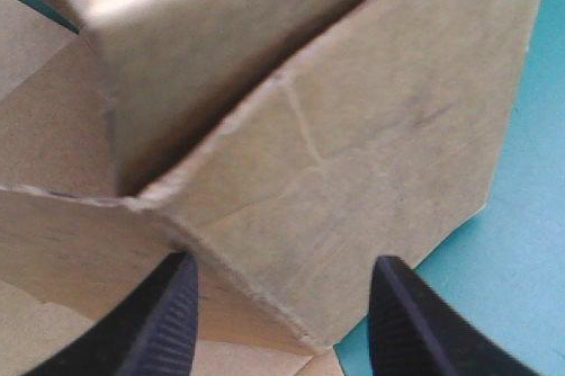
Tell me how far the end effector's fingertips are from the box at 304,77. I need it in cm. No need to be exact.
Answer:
About 5 centimetres from the box at 304,77.
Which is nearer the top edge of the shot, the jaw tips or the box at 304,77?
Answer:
The box at 304,77 is closer to the top edge than the jaw tips.
